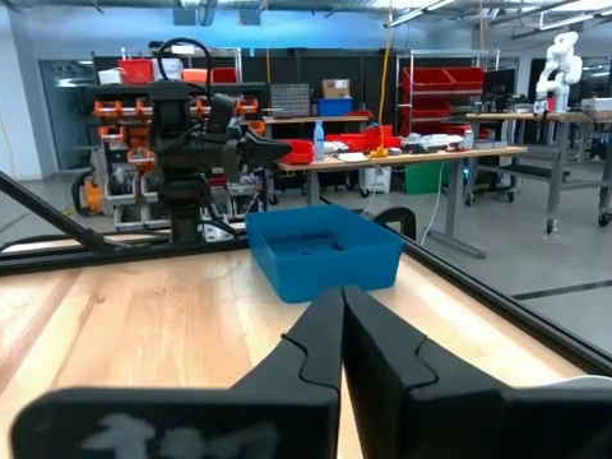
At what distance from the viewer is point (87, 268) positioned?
675mm

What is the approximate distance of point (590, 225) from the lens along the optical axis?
11.401ft

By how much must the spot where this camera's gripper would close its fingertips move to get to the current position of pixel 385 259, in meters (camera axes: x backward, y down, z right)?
(-0.448, 0.021, 0.098)

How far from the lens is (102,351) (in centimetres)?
44.1

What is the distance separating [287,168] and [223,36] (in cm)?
329.1

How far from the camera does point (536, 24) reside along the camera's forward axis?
16.844 ft

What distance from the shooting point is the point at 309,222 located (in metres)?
0.77

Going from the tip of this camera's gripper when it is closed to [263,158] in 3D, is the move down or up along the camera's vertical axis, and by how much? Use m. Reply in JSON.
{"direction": "up", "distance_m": 0.130}

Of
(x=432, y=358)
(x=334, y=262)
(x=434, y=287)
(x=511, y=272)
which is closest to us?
(x=432, y=358)

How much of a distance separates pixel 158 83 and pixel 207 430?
0.65 m

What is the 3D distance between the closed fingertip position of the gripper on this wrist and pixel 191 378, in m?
0.33

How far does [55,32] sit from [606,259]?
227.11 inches

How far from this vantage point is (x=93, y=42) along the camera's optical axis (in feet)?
15.64

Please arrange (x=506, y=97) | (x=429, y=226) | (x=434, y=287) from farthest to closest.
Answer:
(x=506, y=97)
(x=429, y=226)
(x=434, y=287)

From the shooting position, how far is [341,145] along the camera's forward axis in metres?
2.61

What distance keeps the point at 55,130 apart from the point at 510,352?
18.582 ft

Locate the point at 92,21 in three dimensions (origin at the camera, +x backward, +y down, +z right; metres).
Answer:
(-4.710, -2.406, -2.467)

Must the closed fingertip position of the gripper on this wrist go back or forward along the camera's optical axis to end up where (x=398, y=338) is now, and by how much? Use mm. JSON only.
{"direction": "back", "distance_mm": 35}

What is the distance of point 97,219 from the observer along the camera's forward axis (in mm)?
3386

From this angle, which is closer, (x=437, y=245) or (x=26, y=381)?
(x=26, y=381)

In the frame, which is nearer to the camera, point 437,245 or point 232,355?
point 232,355

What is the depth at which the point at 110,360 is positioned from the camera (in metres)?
0.42

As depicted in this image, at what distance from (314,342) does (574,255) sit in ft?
10.90

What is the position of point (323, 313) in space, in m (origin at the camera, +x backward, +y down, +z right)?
(-0.087, 0.018, 0.004)

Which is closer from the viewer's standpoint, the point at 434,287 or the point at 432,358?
the point at 432,358

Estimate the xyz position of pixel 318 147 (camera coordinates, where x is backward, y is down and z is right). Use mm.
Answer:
(-2438, -482, 70)

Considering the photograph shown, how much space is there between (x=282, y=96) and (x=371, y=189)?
145.0cm
